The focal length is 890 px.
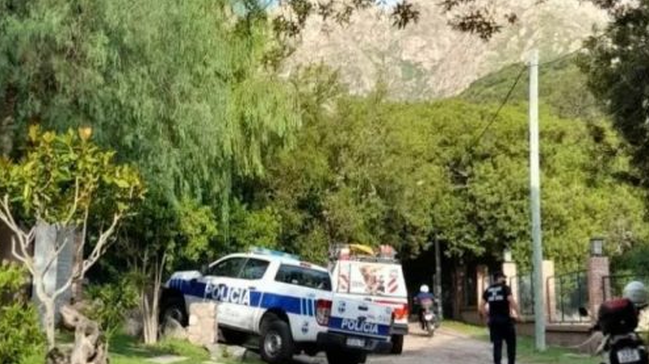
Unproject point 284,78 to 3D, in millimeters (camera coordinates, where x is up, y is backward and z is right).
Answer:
(2881, -24952, -1109)

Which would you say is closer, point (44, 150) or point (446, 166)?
point (44, 150)

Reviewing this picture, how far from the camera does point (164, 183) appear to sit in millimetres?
15256

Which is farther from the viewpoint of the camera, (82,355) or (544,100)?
(544,100)

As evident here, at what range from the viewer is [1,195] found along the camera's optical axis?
9.01m

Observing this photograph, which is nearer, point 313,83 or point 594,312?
point 594,312

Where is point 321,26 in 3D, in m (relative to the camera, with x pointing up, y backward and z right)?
(1.79, -10.36, -0.04)

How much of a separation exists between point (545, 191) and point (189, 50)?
26747mm

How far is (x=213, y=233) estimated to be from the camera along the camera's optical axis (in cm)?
1740

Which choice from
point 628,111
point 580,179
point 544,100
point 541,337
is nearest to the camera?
point 628,111

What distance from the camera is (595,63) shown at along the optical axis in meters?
12.4

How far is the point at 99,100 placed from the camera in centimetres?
1374

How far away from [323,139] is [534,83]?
10.3 metres

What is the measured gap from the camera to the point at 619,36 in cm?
1163

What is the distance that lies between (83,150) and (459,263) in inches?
1427

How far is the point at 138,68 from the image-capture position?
553 inches

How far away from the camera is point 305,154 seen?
30.3 metres

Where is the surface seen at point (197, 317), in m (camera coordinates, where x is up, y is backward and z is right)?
(-2.51, -16.54, -2.35)

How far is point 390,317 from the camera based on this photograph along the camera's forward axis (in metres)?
15.7

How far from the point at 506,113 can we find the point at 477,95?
75.9 ft

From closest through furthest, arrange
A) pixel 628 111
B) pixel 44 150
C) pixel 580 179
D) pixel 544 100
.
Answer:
pixel 44 150 → pixel 628 111 → pixel 580 179 → pixel 544 100

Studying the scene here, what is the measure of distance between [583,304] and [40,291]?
17.8m

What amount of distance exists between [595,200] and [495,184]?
15.6 feet
